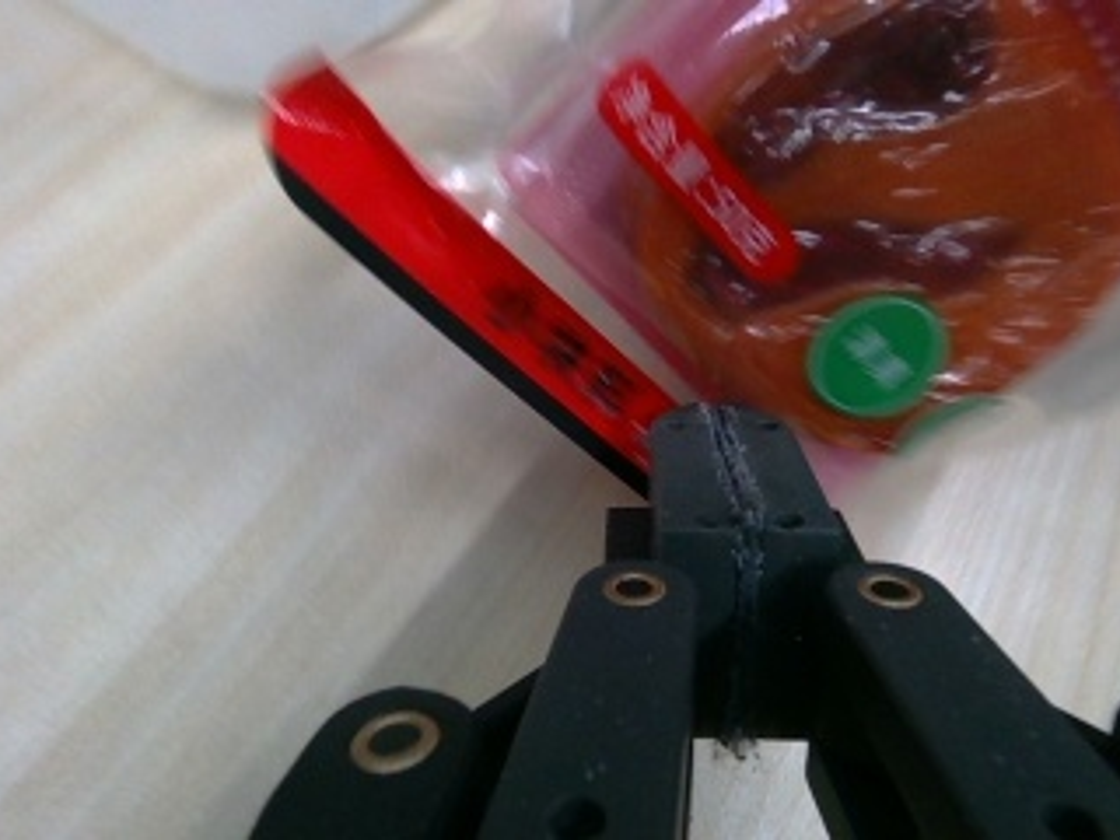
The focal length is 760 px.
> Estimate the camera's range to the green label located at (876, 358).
11.1 centimeters.
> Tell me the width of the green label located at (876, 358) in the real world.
1.7 centimeters.
